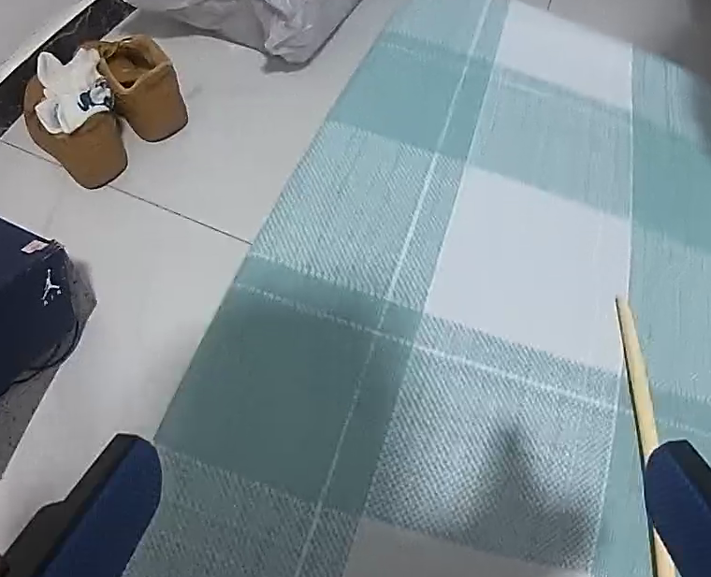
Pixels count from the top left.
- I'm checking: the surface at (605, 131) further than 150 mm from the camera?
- Yes.
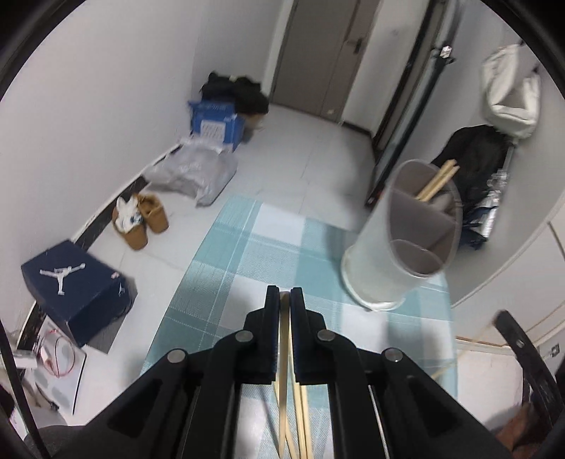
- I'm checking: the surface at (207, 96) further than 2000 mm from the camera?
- No.
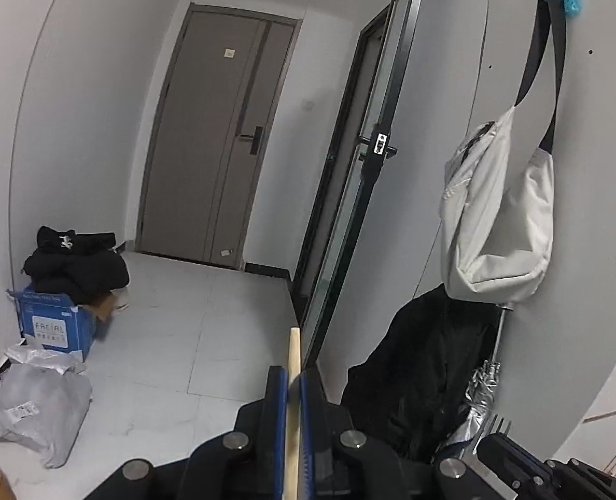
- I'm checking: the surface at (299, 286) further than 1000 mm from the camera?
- Yes.
